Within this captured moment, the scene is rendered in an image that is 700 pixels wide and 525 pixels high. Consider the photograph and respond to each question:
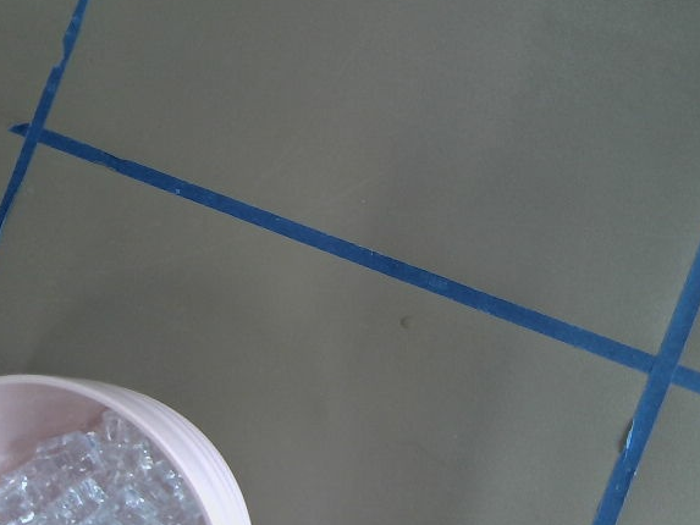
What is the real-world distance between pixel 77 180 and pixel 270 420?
0.196m

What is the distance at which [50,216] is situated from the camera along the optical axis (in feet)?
1.202

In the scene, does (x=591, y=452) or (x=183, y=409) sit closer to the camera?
(x=591, y=452)

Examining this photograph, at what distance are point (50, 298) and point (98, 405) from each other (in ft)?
0.304

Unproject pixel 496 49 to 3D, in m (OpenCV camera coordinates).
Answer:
(0.082, -0.119, 0.312)

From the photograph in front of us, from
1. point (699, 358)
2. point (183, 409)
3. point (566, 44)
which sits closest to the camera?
point (699, 358)

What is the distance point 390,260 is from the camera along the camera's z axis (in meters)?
0.318

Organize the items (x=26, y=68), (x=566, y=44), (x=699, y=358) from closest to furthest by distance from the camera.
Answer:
(x=699, y=358), (x=566, y=44), (x=26, y=68)

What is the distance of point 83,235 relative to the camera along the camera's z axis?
14.19 inches

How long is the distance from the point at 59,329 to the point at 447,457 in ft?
0.821

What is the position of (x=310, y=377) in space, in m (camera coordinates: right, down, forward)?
(-0.022, 0.066, 0.324)

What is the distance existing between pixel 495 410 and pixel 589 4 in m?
0.226

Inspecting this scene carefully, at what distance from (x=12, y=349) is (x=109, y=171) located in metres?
0.131

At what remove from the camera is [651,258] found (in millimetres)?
289

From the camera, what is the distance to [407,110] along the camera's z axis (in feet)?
1.051

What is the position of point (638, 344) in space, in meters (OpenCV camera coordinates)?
(0.148, 0.042, 0.288)

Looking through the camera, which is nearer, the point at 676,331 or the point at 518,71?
the point at 676,331

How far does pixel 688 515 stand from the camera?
279 millimetres

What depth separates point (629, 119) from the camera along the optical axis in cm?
29.5

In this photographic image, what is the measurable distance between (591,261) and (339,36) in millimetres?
193

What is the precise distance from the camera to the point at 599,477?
0.945 feet

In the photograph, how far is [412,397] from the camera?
0.311 meters
